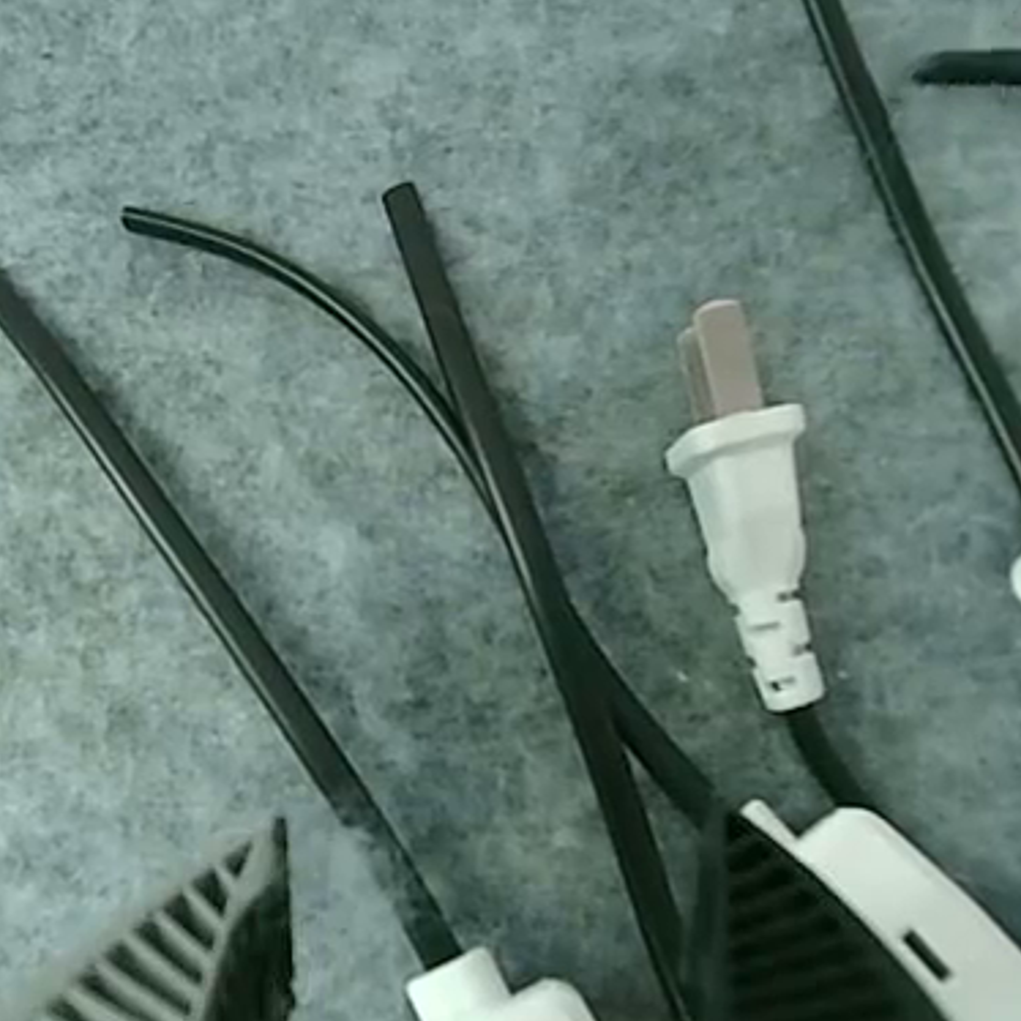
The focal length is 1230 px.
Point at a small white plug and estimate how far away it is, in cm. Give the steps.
Position in the image: (735, 459)
Edge pixels: (725, 303), (752, 667)
Apparent size = √((752 − 725)² + (667 − 303)²) = 365 px
Physical size ≈ 5.1 cm
Depth = focal length × physical size / apparent size = 1230 × 5.1 / 365 = 17.2 cm
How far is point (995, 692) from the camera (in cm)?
17.5
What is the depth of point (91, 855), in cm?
18.3
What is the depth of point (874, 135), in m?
0.184
